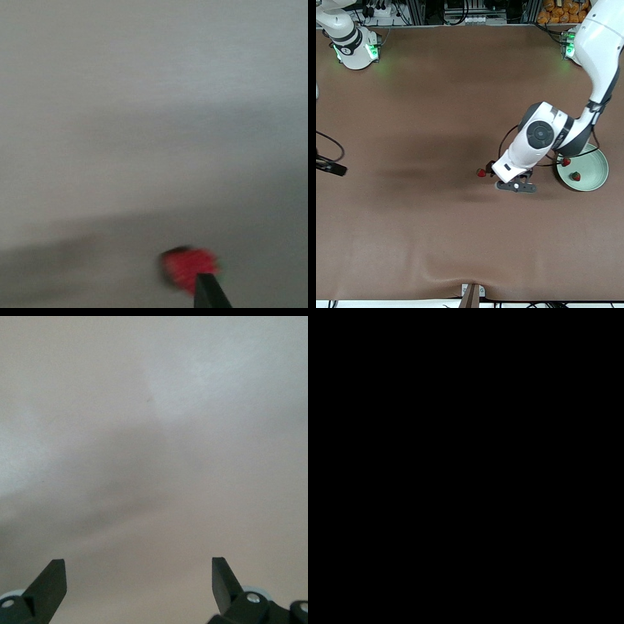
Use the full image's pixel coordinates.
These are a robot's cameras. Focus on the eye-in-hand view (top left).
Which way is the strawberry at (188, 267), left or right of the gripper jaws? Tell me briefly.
Right, I think.
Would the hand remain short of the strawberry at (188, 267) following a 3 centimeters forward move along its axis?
Yes
